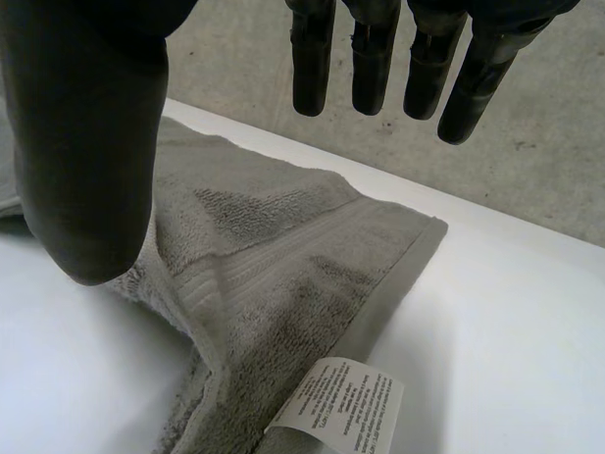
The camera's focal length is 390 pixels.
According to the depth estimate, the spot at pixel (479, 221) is 0.54 meters from the camera.
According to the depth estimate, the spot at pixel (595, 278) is 0.42 meters from the camera.
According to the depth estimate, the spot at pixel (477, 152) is 0.61 meters from the camera.
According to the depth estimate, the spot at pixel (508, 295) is 0.33 meters from the camera.
